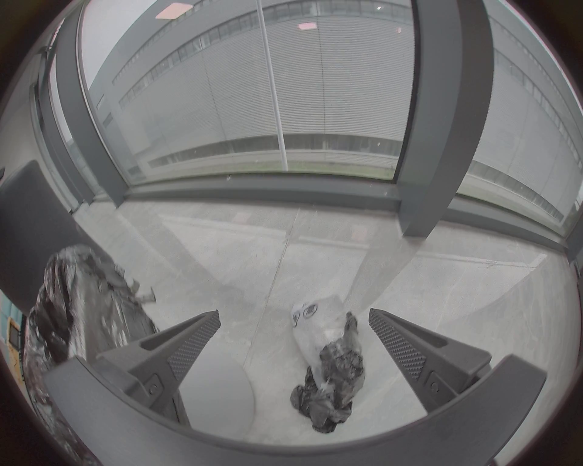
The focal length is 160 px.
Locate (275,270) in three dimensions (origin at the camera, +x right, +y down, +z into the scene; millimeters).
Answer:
(-30, 73, 308)

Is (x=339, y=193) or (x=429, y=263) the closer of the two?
(x=429, y=263)

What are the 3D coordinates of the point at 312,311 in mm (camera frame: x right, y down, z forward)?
(28, 101, 192)

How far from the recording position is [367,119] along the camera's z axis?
29.9 centimetres

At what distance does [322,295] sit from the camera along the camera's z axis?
26.4 cm

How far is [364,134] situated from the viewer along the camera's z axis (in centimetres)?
32.6

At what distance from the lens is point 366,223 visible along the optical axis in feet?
1.181

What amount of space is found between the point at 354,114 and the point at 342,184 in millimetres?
179

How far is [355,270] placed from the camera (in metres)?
0.287

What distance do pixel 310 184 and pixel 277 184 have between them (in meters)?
0.094

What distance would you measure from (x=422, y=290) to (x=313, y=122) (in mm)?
444

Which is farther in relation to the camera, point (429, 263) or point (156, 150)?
point (156, 150)

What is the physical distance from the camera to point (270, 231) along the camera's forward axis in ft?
1.249

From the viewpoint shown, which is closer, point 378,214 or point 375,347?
point 375,347

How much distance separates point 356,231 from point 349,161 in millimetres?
194

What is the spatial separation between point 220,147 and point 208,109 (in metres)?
0.127

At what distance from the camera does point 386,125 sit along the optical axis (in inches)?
11.52

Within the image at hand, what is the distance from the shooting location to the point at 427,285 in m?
0.240

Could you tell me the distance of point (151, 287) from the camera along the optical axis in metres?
0.302

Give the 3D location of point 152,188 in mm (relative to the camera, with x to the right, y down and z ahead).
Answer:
(-680, -222, 605)

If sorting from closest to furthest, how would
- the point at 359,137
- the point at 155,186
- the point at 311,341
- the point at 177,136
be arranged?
the point at 311,341 < the point at 359,137 < the point at 177,136 < the point at 155,186

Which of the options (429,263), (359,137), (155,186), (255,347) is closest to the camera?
(255,347)

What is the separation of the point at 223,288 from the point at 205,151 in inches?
18.37
